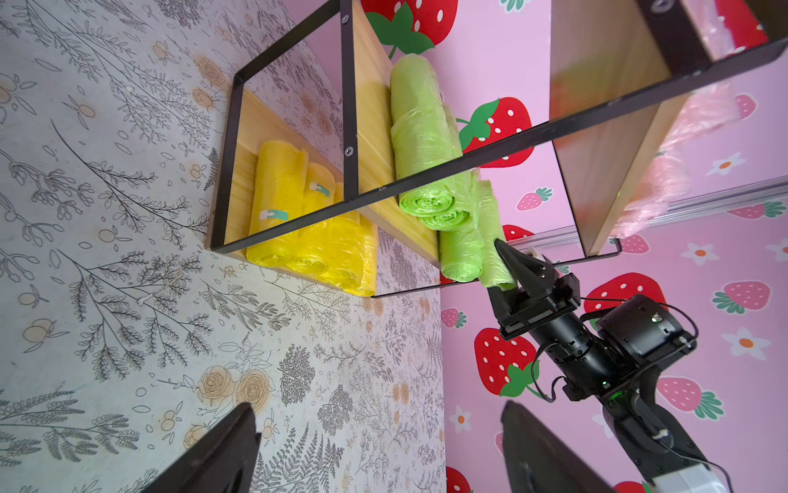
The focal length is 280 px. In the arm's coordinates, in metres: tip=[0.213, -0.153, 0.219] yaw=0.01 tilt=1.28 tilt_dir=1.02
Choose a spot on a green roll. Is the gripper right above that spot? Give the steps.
Green roll: at (496, 276)
Spot straight below the gripper: (116, 411)
Offset right in the image ≈ 0.226 m
Offset up in the image ≈ 0.128 m
Image right, in the arm's axes = (cos(yaw), sin(yaw)) = (cos(0.01), sin(0.01)) = (1.000, 0.010)
Image up, in the arm's axes = (-sin(yaw), cos(yaw)) = (-0.010, 1.000)
Move = offset right × image right + offset up × image up = 0.226 × (1.000, 0.010) + 0.128 × (-0.010, 1.000) = (0.225, 0.130) m
Goal = tip + move = (0.213, -0.153) + (0.225, 0.130) = (0.438, -0.023) m
Distance to move = √(0.225² + 0.130²) = 0.260 m
Lined up (within 0.02 m)? 0.260 ≥ 0.02, so no
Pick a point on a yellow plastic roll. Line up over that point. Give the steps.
Yellow plastic roll: at (280, 175)
Spot straight below the gripper: (116, 411)
Offset right in the image ≈ 0.046 m
Offset up in the image ≈ 0.208 m
Image right, in the arm's axes = (cos(yaw), sin(yaw)) = (cos(0.01), sin(0.01)) = (1.000, 0.010)
Image up, in the arm's axes = (-sin(yaw), cos(yaw)) = (-0.010, 1.000)
Move = offset right × image right + offset up × image up = 0.046 × (1.000, 0.010) + 0.208 × (-0.010, 1.000) = (0.044, 0.208) m
Goal = tip + move = (0.213, -0.153) + (0.044, 0.208) = (0.257, 0.055) m
Distance to move = √(0.044² + 0.208²) = 0.213 m
Lined up already (within 0.02 m)? 0.213 ≥ 0.02, so no
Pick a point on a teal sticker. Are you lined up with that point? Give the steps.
Teal sticker: at (266, 214)
Spot straight below the gripper: (116, 411)
Offset right in the image ≈ 0.046 m
Offset up in the image ≈ 0.163 m
Image right, in the arm's axes = (cos(yaw), sin(yaw)) = (cos(0.01), sin(0.01)) = (1.000, 0.010)
Image up, in the arm's axes = (-sin(yaw), cos(yaw)) = (-0.010, 1.000)
Move = offset right × image right + offset up × image up = 0.046 × (1.000, 0.010) + 0.163 × (-0.010, 1.000) = (0.044, 0.163) m
Goal = tip + move = (0.213, -0.153) + (0.044, 0.163) = (0.257, 0.010) m
Distance to move = √(0.044² + 0.163²) = 0.169 m
Lined up (within 0.02 m)? 0.169 ≥ 0.02, so no
